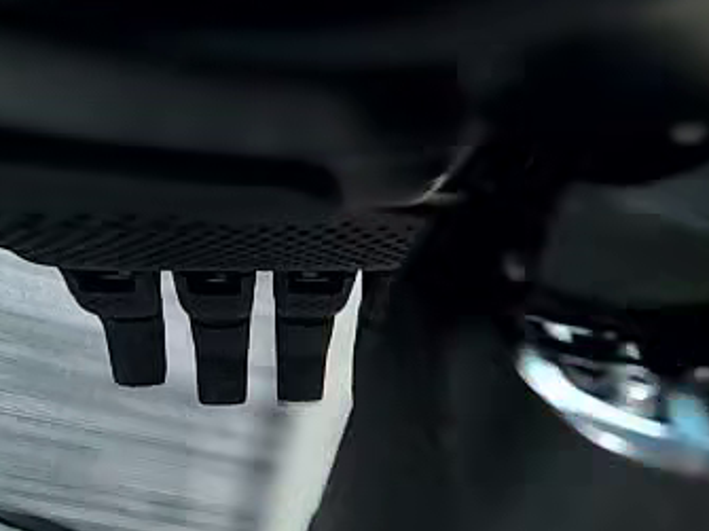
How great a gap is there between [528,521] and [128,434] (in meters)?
0.578

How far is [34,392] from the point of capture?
56.2 centimetres

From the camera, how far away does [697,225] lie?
54 mm

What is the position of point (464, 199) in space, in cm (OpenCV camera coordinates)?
(1.0, -0.6, 6.4)

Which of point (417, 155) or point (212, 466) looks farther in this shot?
point (212, 466)

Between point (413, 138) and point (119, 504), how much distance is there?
58.3 centimetres

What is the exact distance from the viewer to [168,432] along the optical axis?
570mm

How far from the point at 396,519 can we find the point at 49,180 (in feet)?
0.161

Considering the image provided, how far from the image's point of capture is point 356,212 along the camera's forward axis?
0.073 meters

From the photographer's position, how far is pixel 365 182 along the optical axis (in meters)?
0.063

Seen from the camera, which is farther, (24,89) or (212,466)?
(212,466)

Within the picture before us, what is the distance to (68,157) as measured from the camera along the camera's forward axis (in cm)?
6.0

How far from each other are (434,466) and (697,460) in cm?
2.0

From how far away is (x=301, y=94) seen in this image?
5.3cm

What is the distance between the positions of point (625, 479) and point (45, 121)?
54 millimetres

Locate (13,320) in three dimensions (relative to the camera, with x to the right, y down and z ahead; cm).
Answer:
(-32.4, 5.1, 57.8)

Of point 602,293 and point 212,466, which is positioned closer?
point 602,293

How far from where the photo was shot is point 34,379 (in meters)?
0.565

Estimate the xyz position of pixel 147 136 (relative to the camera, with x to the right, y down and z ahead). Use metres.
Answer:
(-0.018, -0.011, 0.056)

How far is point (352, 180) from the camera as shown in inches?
2.46

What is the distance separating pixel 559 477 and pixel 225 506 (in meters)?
0.566
